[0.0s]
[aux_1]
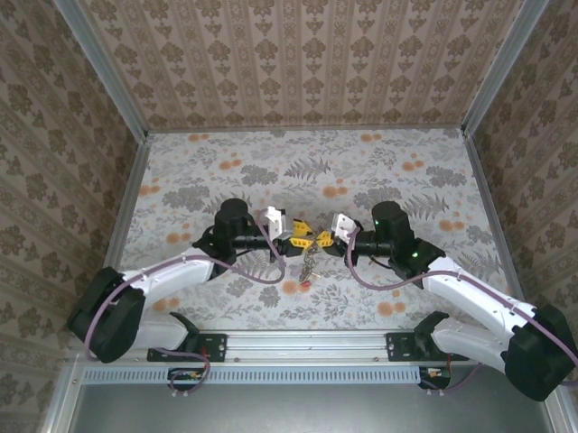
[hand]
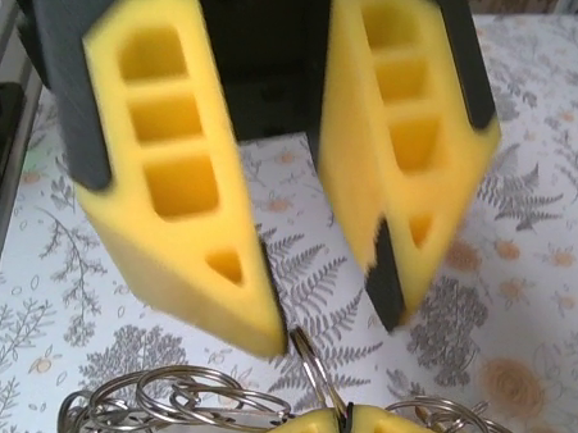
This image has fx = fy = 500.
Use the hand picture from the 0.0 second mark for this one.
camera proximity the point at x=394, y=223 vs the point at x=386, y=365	The point at x=394, y=223
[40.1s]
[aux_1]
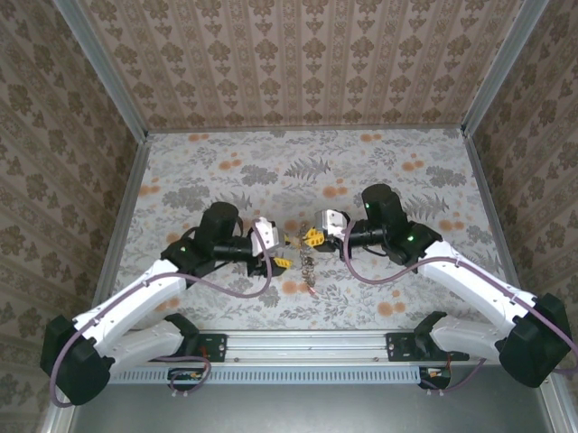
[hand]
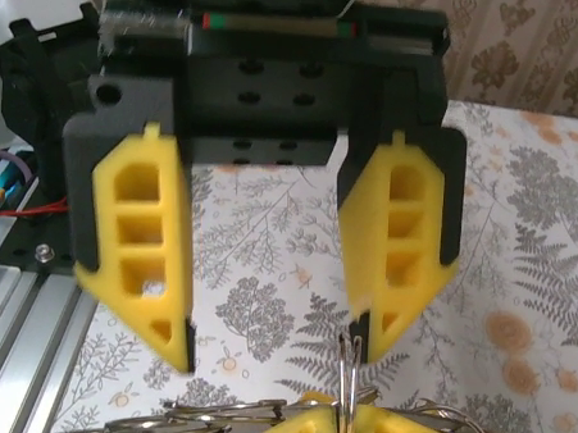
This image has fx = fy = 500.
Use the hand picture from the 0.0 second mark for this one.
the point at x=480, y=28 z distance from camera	63.7 cm
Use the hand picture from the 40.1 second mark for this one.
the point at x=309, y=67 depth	13.9 cm
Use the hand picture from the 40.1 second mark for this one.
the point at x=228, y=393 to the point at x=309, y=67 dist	25.8 cm
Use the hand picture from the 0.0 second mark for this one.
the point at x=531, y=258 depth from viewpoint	36.6 cm
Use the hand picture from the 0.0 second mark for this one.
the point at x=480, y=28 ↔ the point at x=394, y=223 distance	64.7 cm
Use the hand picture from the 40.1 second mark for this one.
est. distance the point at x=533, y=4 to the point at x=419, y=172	62.5 cm
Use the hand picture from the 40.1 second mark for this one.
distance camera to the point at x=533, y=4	63.0 cm
